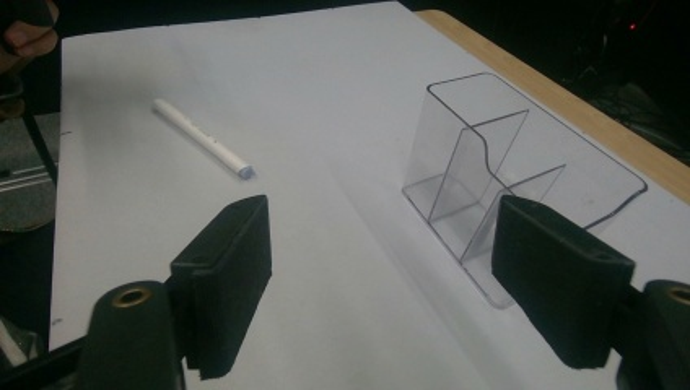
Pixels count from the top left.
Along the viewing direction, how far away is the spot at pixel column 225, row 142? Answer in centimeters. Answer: About 33.4 cm
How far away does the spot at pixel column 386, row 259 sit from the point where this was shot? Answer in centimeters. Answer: About 26.2 cm
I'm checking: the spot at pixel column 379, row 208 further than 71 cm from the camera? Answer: No
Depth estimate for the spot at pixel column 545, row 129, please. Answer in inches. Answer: About 9.2 in
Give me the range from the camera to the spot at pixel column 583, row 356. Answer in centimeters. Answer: About 7.1 cm
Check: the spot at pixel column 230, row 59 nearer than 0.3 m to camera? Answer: No
